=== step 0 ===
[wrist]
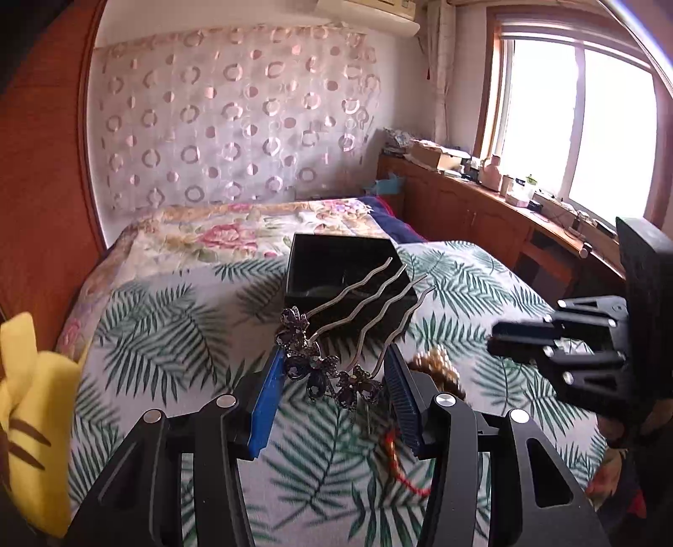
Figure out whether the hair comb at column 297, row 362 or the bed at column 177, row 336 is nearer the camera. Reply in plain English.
It's the hair comb.

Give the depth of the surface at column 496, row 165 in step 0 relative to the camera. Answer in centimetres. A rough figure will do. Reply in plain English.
The surface at column 496, row 165 in step 0 sits about 131 centimetres away.

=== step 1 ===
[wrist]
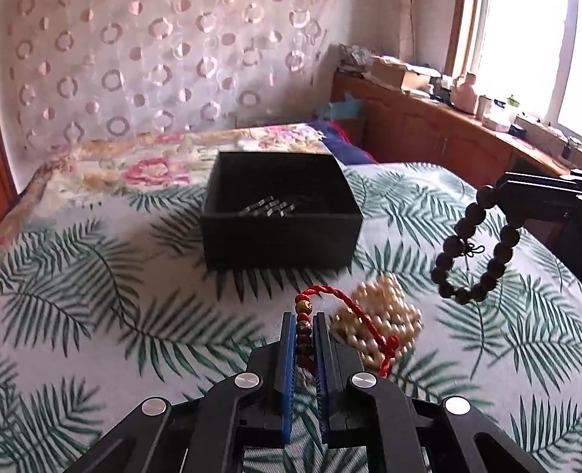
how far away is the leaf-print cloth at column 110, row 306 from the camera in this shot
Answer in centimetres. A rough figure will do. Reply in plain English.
It's about 21 centimetres away.

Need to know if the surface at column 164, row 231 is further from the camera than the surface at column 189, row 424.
yes

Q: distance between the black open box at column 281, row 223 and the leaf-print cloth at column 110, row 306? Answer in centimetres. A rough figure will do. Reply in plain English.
Approximately 16 centimetres.

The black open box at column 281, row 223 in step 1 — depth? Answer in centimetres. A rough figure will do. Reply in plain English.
Maybe 23 centimetres.

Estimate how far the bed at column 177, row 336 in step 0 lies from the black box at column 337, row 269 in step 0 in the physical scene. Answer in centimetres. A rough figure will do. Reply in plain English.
Roughly 22 centimetres in a straight line.

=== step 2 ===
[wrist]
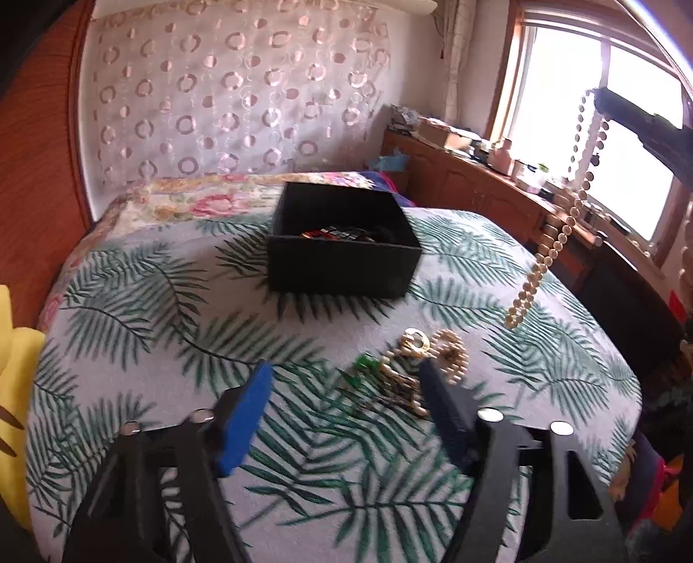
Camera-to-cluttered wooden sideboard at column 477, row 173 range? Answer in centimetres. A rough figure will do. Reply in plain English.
It's roughly 130 centimetres from the lens.

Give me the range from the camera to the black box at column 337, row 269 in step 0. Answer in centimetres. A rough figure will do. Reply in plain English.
Approximately 35 centimetres.

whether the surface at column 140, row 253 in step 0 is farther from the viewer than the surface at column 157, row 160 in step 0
no

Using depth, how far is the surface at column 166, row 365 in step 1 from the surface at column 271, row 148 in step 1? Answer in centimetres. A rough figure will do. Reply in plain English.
Roughly 115 centimetres in a straight line.

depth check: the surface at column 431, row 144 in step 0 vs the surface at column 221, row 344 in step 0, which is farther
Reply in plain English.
The surface at column 431, row 144 in step 0 is the more distant one.

